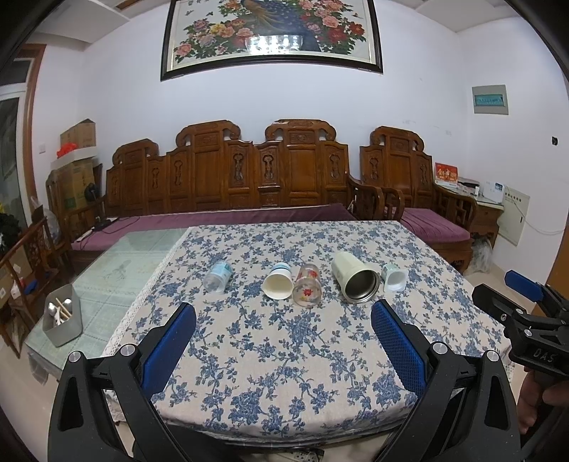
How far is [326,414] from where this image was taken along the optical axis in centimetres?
24.8

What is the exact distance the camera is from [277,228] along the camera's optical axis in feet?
2.952

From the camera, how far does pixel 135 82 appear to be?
118.8cm

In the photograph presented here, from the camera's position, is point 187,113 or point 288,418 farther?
point 187,113

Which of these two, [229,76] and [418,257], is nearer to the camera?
[418,257]

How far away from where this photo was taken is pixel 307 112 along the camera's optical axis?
4.653 feet

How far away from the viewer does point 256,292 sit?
1.740 ft

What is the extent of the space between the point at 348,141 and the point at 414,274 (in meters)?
1.282

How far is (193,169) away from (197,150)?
0.146 m

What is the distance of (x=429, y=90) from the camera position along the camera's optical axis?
1.281 meters

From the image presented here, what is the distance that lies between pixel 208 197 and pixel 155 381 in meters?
1.611

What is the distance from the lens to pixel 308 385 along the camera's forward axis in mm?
301

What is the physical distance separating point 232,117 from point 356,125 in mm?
952

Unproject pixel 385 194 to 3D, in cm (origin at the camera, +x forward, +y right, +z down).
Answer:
(114.7, 58.5, -27.3)

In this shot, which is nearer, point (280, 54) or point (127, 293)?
point (127, 293)

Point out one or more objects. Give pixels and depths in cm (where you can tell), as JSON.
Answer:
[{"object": "clear plastic cup", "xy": [218, 281]}, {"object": "floral tablecloth", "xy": [285, 359], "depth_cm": 34.9}]

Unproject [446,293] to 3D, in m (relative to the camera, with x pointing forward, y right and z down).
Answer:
(0.473, 0.452, 0.144)

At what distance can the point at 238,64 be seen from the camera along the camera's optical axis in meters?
1.234
